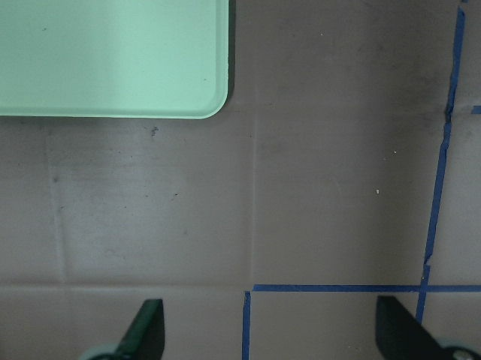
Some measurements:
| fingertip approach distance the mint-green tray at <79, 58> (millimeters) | 251 |
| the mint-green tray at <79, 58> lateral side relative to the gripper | left |
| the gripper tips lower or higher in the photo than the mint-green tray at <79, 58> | lower |
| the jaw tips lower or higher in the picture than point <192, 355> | higher |
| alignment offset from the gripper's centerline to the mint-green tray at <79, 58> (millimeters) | left: 199, up: 172 |
